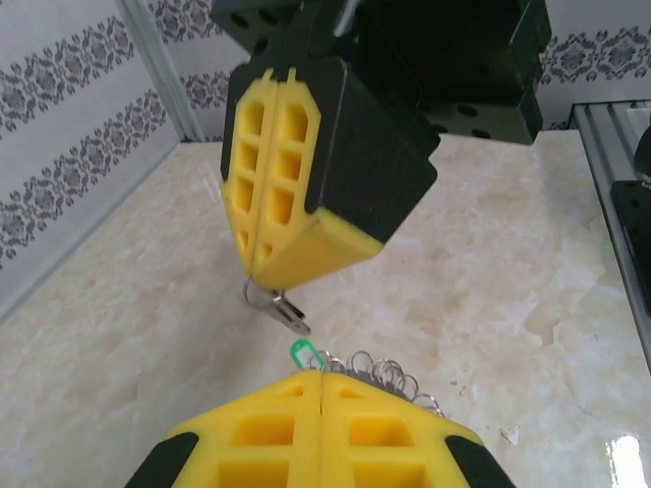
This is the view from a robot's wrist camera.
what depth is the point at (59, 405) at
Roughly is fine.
around 41 centimetres
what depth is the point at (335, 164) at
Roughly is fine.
around 10 centimetres
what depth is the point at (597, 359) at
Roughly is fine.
around 33 centimetres
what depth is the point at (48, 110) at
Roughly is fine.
around 60 centimetres
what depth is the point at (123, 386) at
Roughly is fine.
around 41 centimetres
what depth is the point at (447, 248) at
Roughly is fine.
around 45 centimetres
